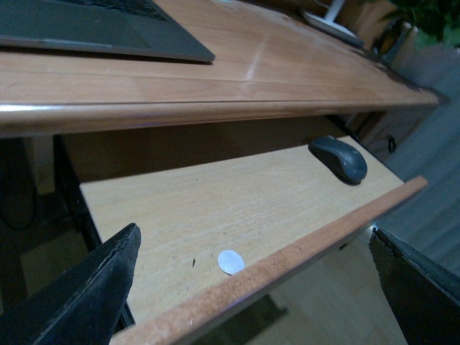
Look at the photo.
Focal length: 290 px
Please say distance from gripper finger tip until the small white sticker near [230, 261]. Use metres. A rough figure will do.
0.15 m
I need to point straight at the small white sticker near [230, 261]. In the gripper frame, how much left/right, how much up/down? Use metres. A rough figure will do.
left 0.01 m / down 0.12 m
